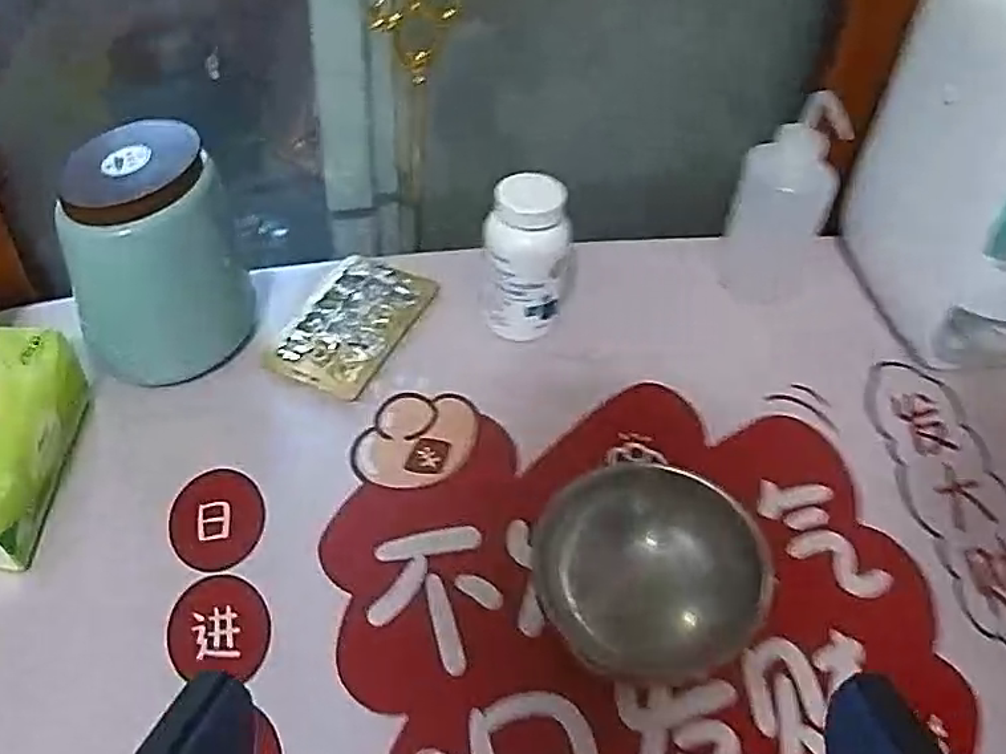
Prompt: If the photo were rotated 180 degrees, which side of the blister pack would the white pill bottle at column 531, row 256 be on, right or left?
Response: left

Prompt: Would pushing the white pill bottle at column 531, row 256 to the left, as seen from the camera, move it toward the blister pack?
Response: yes

